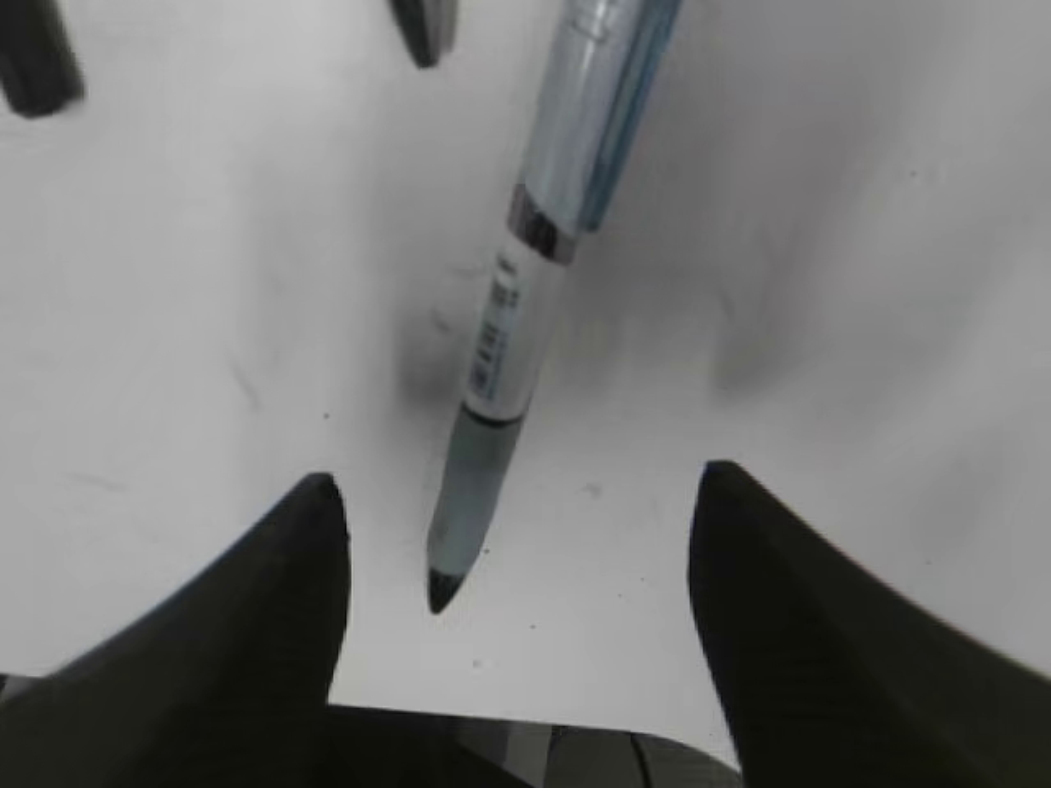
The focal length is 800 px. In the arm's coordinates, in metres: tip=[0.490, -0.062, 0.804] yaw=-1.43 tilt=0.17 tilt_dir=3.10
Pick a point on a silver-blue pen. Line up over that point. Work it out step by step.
Silver-blue pen: pixel (526, 314)
Spot straight below the gripper: (523, 430)
Gap right in the image ≈ 0.000 m
Gap up in the image ≈ 0.024 m
Image right, in the arm's axes = (cos(yaw), sin(yaw)) = (cos(-1.43), sin(-1.43)) = (0.140, -0.990)
Image up, in the arm's axes = (-sin(yaw), cos(yaw)) = (0.990, 0.140)
Move = gap right * image right + gap up * image up = 0.000 * (0.140, -0.990) + 0.024 * (0.990, 0.140) = (0.024, 0.003) m
Target = tip + move = (0.490, -0.062) + (0.024, 0.003) = (0.514, -0.059) m
Distance to move = sqrt(0.024^2 + 0.003^2) = 0.024 m
Lined up before the move (within 0.02 m)? 0.024 >= 0.02, so no
